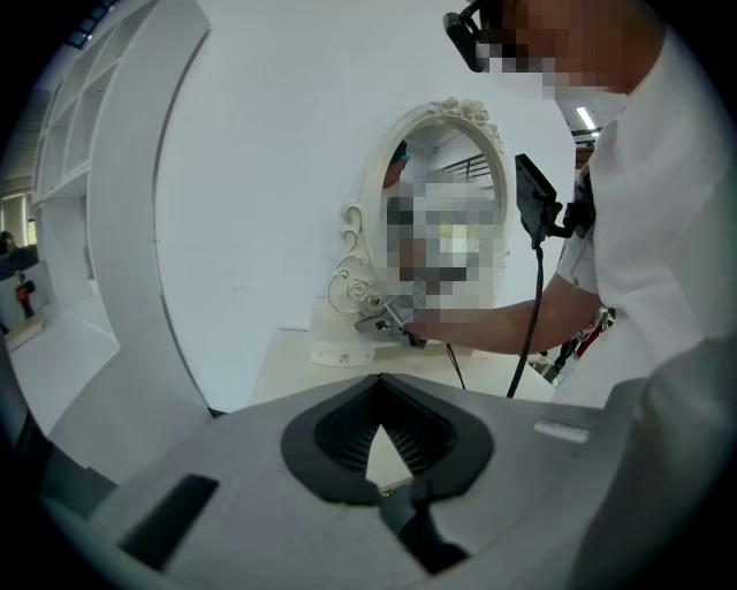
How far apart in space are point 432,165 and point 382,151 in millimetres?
194

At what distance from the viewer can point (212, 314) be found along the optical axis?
19.50 inches

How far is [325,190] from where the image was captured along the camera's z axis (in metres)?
0.420

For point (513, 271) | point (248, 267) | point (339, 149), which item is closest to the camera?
point (339, 149)

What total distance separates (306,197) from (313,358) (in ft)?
1.447

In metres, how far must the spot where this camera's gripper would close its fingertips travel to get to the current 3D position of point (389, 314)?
0.291

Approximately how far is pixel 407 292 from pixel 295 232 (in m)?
0.348

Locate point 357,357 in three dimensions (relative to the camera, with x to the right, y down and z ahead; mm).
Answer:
(-44, 180, 477)

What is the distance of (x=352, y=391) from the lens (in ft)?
0.284

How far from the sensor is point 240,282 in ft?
1.564

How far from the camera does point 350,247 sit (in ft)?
1.536

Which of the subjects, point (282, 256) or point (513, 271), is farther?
point (513, 271)

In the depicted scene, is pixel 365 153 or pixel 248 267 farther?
pixel 248 267

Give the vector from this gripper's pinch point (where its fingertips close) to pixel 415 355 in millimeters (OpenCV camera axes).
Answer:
(143, 165, 485)

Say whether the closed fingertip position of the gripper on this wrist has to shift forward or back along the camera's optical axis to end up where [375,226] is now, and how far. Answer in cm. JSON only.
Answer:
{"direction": "forward", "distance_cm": 31.3}

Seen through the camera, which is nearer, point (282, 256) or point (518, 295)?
point (282, 256)

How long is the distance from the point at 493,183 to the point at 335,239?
593 mm

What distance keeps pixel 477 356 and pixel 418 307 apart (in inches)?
18.67

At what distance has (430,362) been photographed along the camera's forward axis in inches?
22.81

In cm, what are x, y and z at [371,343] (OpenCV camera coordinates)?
(-0.5, 13.4, 46.2)

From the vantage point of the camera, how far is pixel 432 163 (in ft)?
1.495

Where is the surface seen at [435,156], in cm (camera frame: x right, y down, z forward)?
(19.9, -44.0, 44.6)

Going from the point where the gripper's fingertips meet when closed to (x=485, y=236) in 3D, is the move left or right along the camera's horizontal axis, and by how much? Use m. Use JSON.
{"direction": "right", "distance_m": 0.395}

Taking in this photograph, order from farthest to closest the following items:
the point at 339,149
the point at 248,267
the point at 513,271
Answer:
the point at 513,271 > the point at 248,267 > the point at 339,149

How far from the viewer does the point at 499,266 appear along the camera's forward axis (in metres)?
0.570

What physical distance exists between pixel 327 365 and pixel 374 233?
1.254 ft

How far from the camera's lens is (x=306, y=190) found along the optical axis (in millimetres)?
414
